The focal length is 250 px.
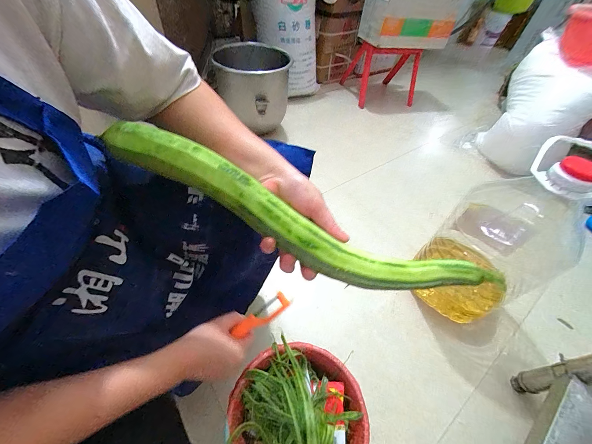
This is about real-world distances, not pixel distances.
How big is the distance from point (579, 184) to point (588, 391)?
43.2 centimetres

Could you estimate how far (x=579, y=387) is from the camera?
1.724 feet

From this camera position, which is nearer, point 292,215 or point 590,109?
point 292,215

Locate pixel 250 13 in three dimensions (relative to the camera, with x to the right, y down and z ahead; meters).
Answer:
(-0.255, -1.174, 1.412)

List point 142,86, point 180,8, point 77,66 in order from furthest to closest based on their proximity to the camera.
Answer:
point 180,8
point 142,86
point 77,66

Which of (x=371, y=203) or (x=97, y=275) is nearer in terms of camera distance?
(x=97, y=275)

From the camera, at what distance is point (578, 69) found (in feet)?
3.366

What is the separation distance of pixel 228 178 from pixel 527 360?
0.988m

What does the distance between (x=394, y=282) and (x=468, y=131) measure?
1.687 meters

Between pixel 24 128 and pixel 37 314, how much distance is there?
21.4 cm

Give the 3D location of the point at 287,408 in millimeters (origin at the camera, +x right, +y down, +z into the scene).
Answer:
(-14, 313, 422)

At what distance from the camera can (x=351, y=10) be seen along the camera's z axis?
5.269ft

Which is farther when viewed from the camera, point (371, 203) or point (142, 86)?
point (371, 203)

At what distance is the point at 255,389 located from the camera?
0.446m

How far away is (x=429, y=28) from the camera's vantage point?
1.352 metres

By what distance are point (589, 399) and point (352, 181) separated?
91.4 cm

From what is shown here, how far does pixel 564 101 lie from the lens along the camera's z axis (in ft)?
3.519

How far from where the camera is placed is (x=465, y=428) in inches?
24.29

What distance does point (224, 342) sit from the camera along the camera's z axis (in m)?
0.360

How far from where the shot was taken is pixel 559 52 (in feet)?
3.431

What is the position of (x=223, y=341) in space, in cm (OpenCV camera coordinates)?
(-10.5, 17.1, 36.0)

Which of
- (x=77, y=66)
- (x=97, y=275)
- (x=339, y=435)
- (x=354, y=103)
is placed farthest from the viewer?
(x=354, y=103)

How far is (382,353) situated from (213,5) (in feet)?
5.419
